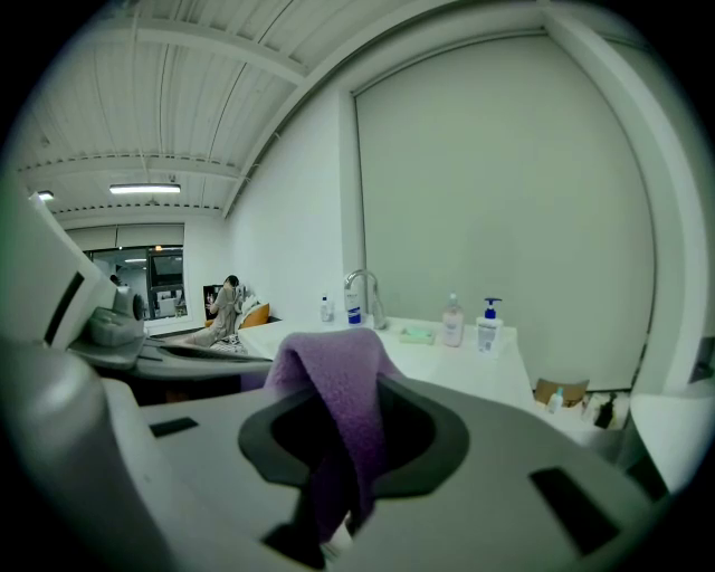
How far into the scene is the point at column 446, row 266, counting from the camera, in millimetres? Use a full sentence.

The camera is separated from the point at column 446, row 266 by 735 mm.

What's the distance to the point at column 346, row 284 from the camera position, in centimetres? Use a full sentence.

The distance from the camera to the point at column 346, row 284 is 63.5 cm.

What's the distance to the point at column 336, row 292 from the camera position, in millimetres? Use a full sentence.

Seen from the camera, the point at column 336, row 292 lies at a depth of 945 mm.

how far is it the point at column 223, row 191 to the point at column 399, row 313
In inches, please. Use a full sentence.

The direct distance between the point at column 223, row 191 and the point at column 399, row 313 works out to 155.5 in.

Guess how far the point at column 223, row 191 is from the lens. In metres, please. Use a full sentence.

From the lens, the point at column 223, row 191 is about 2.576 m away.

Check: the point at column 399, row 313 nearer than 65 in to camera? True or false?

true

